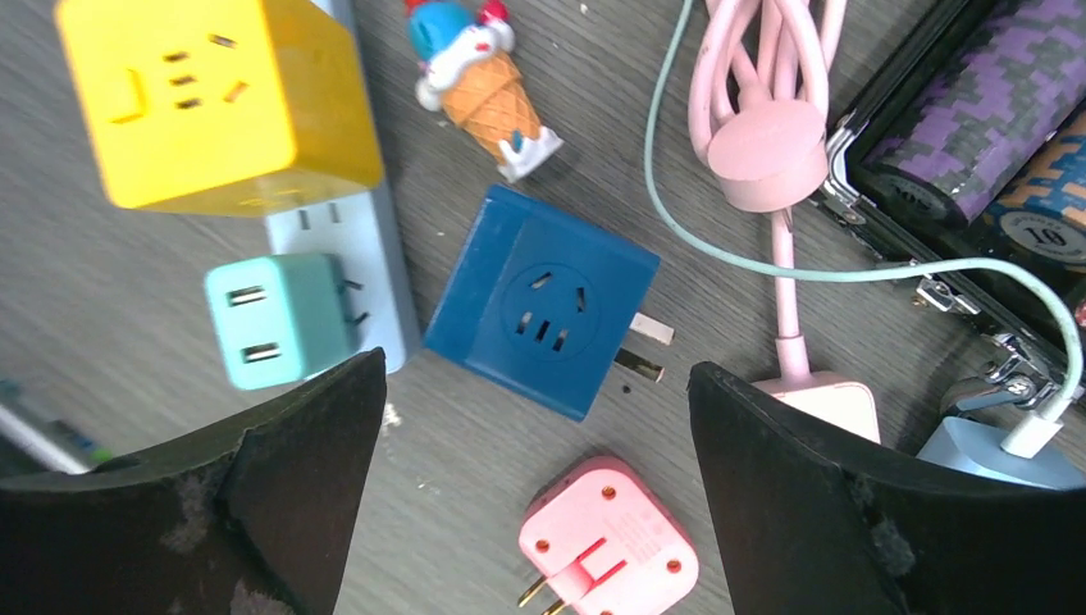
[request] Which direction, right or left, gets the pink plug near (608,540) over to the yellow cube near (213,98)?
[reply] left
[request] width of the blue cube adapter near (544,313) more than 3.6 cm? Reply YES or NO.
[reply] YES
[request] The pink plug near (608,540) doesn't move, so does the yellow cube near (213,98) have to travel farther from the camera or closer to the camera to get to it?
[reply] farther
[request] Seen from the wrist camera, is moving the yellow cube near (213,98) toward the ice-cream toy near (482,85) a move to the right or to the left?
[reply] right
